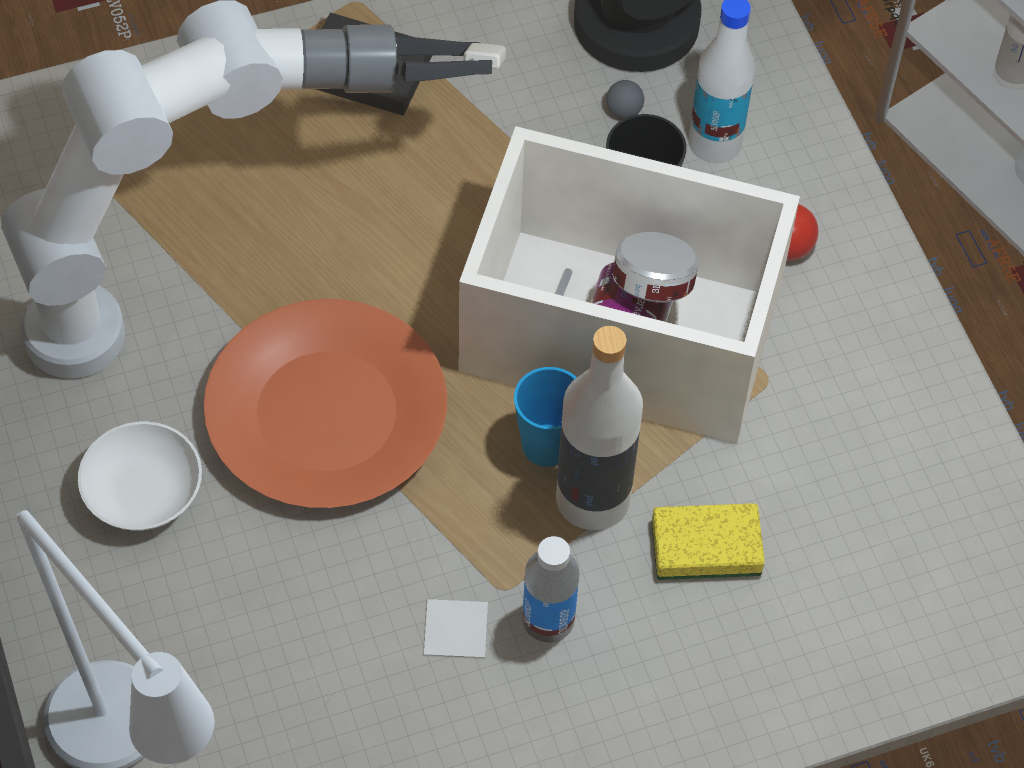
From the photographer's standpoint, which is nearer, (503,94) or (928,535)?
(928,535)

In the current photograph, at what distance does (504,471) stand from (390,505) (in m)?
0.12

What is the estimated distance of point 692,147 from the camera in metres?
2.73

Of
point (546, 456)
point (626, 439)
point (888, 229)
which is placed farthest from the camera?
point (888, 229)

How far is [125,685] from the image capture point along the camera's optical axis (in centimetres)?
237.0

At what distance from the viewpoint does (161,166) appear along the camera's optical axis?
270.9 centimetres

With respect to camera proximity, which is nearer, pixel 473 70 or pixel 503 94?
pixel 473 70

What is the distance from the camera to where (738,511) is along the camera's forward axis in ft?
8.11

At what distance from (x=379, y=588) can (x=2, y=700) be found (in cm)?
43.0

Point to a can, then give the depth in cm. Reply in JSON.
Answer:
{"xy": [655, 267], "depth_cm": 248.7}

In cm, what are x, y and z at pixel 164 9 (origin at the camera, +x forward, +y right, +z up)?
(398.3, -56.1, 60.5)

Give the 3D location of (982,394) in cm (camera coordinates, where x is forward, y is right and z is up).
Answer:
(258.2, 49.2, -1.1)

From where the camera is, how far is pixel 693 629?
243.4 cm

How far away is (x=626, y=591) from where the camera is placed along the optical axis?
2454 millimetres

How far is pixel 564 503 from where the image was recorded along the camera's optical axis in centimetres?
247.2

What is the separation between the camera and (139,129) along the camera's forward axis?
2.28m

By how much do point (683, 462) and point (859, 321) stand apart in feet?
0.86

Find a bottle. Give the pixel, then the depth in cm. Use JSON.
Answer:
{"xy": [599, 438], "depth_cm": 233.0}

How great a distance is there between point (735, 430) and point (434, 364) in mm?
318
